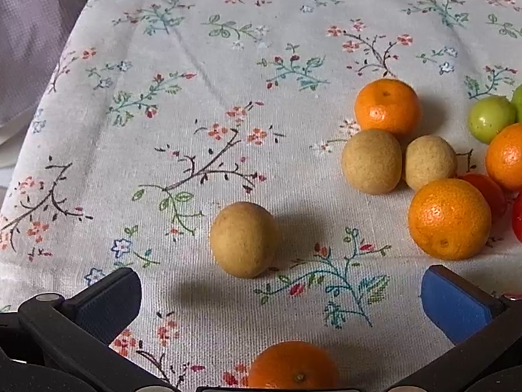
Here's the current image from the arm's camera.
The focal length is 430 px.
How wide is the tan round fruit at 372,157, for grasping purposes in inches? Number only. 1.0
What distance separates the tan round fruit at 372,157 from the camera in inches? Number only. 7.0
